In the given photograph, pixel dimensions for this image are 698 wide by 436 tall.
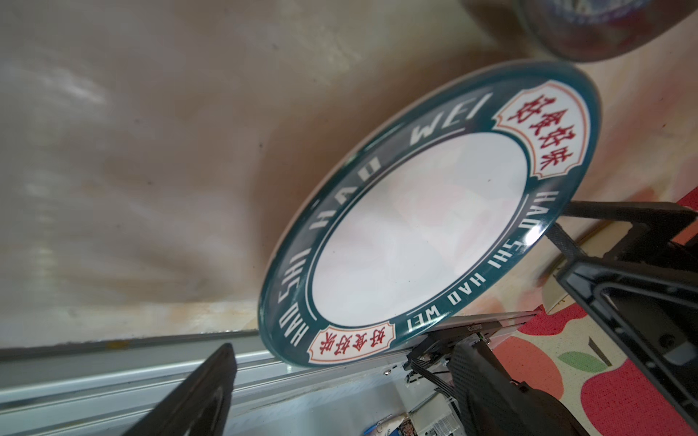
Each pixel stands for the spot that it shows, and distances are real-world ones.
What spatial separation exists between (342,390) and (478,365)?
24.5 centimetres

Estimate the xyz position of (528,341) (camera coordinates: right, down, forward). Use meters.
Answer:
(0.410, 0.265, 0.539)

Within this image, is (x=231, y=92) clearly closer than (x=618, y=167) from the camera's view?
Yes

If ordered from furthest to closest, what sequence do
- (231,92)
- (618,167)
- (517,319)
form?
(517,319) → (618,167) → (231,92)

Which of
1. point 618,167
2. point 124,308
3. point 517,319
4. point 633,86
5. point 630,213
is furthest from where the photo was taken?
point 517,319

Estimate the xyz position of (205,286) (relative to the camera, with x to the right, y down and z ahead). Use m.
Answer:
(-0.056, 0.028, 0.098)

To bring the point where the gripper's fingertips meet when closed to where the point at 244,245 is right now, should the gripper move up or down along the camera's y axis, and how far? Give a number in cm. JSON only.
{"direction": "up", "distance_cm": 4.0}

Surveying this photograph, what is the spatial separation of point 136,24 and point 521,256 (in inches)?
8.63

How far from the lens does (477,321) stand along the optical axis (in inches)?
13.50

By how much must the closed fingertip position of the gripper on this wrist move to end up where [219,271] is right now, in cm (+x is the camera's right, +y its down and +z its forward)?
(-4.8, -2.9, 0.2)

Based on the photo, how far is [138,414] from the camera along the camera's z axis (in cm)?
14.1

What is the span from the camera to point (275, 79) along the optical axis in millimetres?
62

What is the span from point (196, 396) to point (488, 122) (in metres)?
0.126

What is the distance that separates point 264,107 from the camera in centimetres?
6.5

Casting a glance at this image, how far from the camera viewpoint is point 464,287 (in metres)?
0.187

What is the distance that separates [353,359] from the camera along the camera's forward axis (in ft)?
0.552

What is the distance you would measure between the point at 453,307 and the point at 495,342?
1.461 ft

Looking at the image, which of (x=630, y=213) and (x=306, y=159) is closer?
(x=306, y=159)

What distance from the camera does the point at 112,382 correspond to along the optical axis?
114 millimetres

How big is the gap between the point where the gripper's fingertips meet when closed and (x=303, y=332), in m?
0.040

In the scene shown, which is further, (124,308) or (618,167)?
(618,167)

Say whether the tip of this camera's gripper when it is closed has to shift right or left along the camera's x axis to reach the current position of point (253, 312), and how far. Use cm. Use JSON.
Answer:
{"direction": "left", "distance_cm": 4.4}

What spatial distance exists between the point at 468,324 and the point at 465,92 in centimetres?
34.0

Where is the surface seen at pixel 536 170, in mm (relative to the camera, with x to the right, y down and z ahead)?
(100, -21, 127)

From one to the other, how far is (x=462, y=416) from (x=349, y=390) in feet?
0.794

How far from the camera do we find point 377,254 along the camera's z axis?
123 mm

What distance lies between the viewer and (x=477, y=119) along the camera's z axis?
8.6cm
